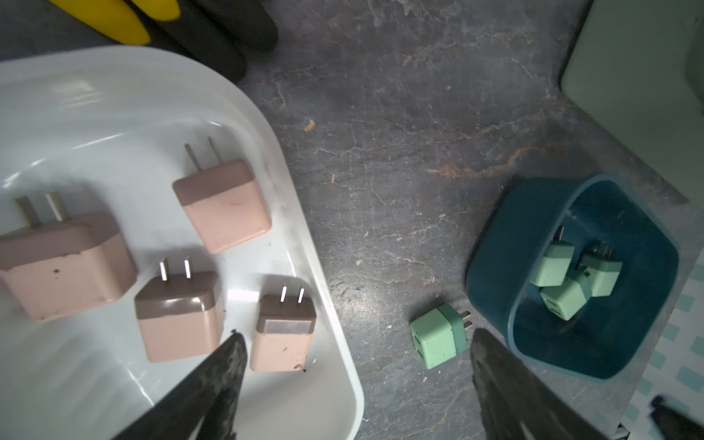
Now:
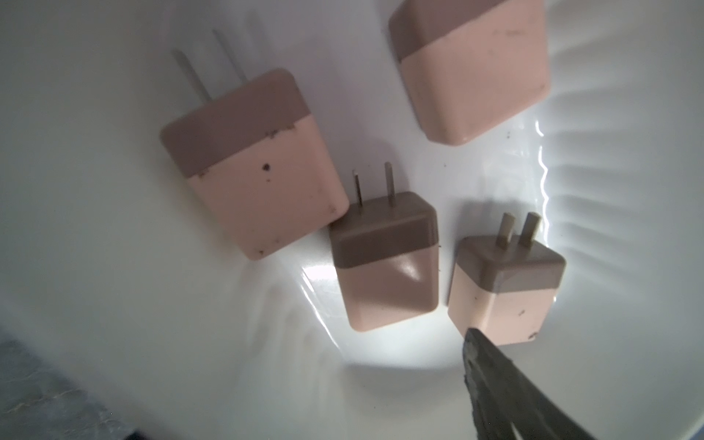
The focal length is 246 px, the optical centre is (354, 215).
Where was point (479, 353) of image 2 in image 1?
on the gripper
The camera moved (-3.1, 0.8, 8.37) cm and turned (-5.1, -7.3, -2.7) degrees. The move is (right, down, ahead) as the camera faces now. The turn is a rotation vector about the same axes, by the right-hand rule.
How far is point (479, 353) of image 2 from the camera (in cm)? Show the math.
Same point in image 1: it moves with the camera, so can't triangulate
Depth ≈ 8.3 cm
